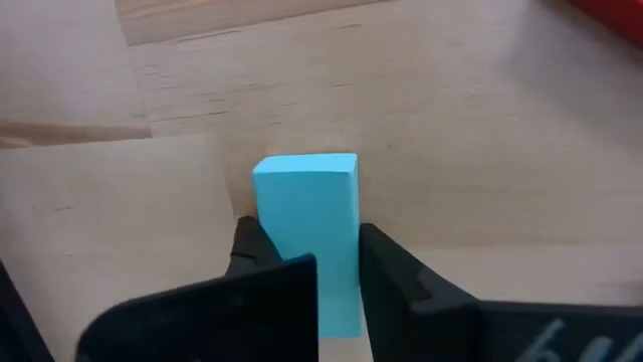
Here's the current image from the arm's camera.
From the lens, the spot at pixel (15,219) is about 0.13m away.
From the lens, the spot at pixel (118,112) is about 0.11m away.
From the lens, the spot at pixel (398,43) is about 0.09m away.
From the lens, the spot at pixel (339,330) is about 0.11m away.
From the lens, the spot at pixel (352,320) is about 0.10m away.
